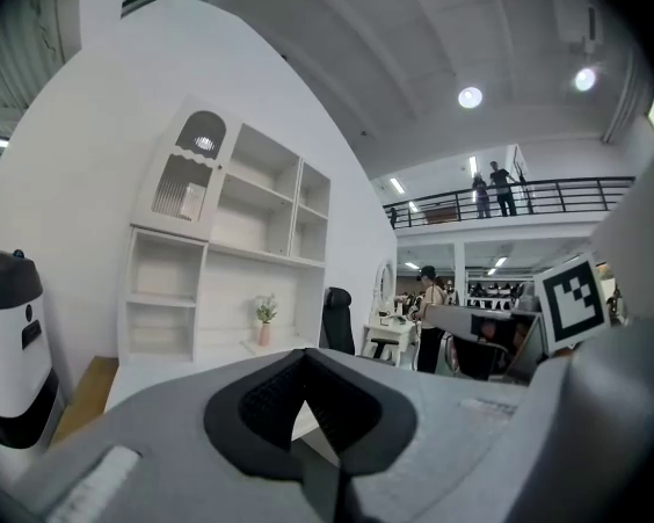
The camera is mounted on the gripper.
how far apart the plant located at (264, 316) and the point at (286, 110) ~1.681 m
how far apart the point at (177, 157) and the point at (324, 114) ~1.828 m
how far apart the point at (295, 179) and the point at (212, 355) ~1.057 m
